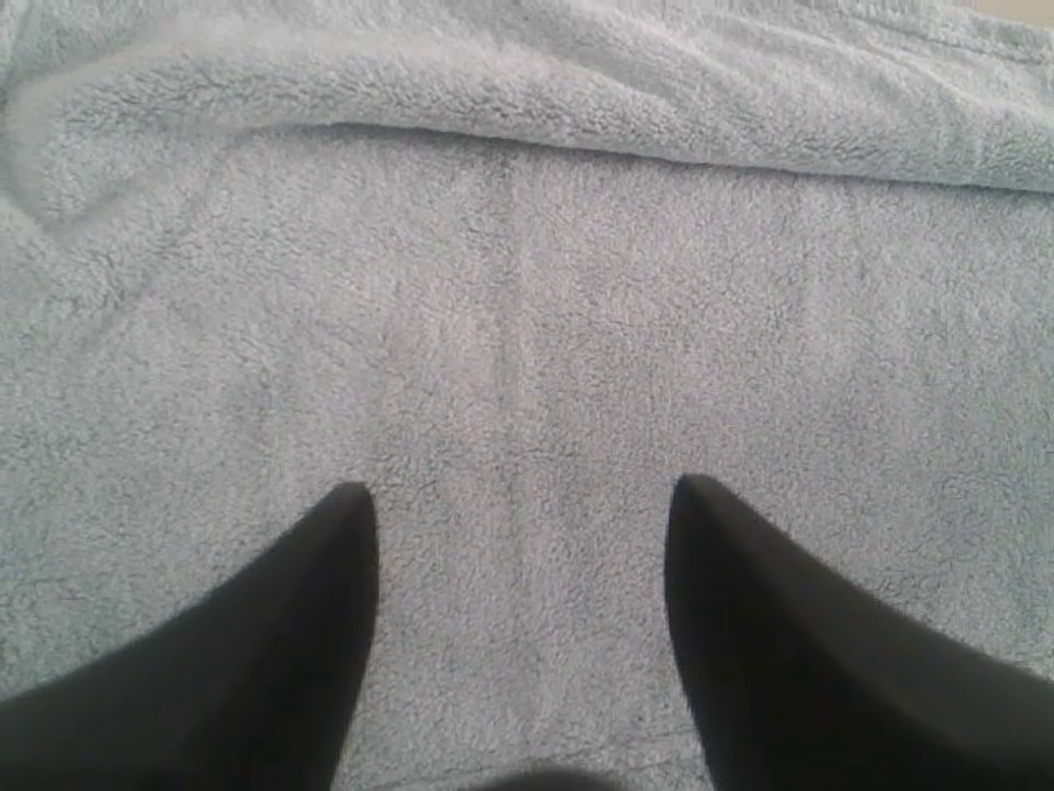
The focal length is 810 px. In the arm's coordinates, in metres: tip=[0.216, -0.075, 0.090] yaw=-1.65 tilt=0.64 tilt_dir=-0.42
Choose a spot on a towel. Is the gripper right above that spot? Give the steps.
Towel: at (511, 264)
Where the gripper would land: (439, 566)
Gap right in the image ~ 0.019 m
Gap up in the image ~ 0.085 m
Image right, in the arm's axes = (cos(yaw), sin(yaw)) = (cos(-1.65), sin(-1.65)) = (-0.079, -0.997)
Image up, in the arm's axes = (-sin(yaw), cos(yaw)) = (0.997, -0.079)
Move = gap right * image right + gap up * image up = 0.019 * (-0.079, -0.997) + 0.085 * (0.997, -0.079) = (0.083, -0.026) m
Target = tip + move = (0.216, -0.075) + (0.083, -0.026) = (0.299, -0.101) m
Distance to move = sqrt(0.083**2 + (-0.026)**2) = 0.087 m
Lined up (within 0.02 m)? 0.087 >= 0.02, so no
